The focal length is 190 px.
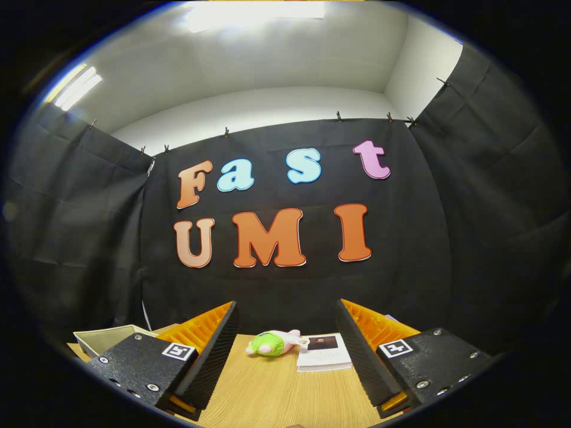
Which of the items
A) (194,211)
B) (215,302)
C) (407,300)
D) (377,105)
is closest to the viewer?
(407,300)

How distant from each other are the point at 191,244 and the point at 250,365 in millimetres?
827

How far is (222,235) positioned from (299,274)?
0.472 metres

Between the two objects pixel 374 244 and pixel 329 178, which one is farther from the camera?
pixel 329 178

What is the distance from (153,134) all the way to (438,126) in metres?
2.840

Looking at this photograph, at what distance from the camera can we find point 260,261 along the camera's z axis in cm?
92.3

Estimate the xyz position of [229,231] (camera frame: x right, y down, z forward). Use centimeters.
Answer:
(-29.8, 10.6, 101.3)

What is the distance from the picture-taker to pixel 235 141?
1.253 meters

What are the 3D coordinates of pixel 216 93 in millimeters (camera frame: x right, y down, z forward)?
(-884, -1773, 1919)

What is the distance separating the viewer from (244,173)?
1.126m

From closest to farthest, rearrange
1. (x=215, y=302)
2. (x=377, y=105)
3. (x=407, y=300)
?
1. (x=407, y=300)
2. (x=215, y=302)
3. (x=377, y=105)

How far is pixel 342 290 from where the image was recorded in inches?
31.46

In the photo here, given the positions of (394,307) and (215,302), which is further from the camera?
(215,302)

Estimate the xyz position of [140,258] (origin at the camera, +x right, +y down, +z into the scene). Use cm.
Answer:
(-97.6, 33.0, 100.7)

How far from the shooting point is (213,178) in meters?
1.175

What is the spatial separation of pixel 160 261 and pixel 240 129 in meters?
1.267

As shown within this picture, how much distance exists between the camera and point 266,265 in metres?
0.910

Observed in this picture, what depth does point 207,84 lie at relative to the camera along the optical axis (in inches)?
68.36

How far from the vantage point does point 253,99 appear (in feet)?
6.143

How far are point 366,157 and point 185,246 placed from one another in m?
1.207

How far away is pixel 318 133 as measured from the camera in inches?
44.24

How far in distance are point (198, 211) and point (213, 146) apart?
58.0 cm

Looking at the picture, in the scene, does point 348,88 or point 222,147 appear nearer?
point 222,147
